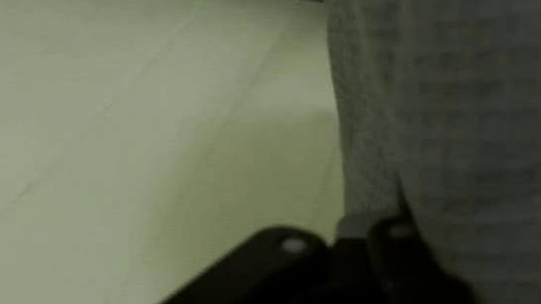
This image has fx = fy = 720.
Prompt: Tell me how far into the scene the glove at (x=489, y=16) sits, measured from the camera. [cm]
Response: 9.8 centimetres

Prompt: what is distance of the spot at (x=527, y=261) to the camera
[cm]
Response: 10.9 centimetres

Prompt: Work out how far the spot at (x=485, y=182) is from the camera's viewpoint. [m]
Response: 0.107 metres

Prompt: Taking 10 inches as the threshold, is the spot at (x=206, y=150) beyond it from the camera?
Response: yes

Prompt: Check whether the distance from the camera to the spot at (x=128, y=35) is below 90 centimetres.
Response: yes

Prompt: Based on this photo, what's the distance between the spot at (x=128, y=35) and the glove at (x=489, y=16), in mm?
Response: 573 millimetres

